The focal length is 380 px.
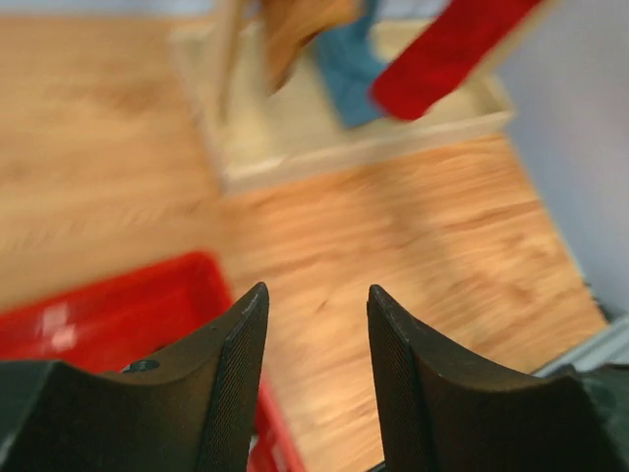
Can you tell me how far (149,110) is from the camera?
1.719 ft

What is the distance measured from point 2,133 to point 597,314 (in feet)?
3.095

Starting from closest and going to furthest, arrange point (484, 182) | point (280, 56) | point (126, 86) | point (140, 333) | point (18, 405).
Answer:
point (18, 405)
point (280, 56)
point (140, 333)
point (126, 86)
point (484, 182)

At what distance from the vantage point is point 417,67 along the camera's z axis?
1.203ft

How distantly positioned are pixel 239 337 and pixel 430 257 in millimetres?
543

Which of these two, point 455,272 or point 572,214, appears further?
point 572,214

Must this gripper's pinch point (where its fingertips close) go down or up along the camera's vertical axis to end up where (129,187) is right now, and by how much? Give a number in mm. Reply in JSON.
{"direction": "up", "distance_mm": 85}

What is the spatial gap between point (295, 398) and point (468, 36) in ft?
1.375

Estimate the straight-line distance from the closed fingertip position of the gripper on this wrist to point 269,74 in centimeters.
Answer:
26.5

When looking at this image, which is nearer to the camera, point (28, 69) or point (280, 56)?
point (280, 56)

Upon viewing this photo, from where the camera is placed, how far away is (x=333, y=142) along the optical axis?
0.606 m

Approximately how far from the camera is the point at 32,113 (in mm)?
468

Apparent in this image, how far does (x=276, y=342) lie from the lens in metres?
0.473

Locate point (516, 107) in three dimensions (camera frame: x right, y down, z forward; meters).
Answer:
(0.410, -0.275, 0.797)

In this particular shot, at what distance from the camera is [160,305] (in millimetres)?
438

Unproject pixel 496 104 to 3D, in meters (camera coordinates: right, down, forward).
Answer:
(0.337, -0.257, 0.729)

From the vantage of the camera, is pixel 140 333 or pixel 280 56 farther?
pixel 140 333

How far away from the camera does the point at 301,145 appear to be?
583 millimetres

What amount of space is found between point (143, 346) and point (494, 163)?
0.668 meters

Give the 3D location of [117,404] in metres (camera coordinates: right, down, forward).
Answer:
(-0.023, 0.019, 0.044)

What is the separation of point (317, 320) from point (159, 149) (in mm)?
308

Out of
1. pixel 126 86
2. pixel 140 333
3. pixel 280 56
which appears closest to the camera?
pixel 280 56

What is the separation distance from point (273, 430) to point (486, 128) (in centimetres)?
64.5

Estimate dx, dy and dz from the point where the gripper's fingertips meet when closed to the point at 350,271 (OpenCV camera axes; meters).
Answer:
(0.042, 0.026, 0.394)

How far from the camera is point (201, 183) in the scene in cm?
51.2

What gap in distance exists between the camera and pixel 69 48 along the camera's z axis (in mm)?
516

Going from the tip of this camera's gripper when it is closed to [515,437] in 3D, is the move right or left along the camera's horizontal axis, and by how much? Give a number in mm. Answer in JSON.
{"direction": "right", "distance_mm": 23}
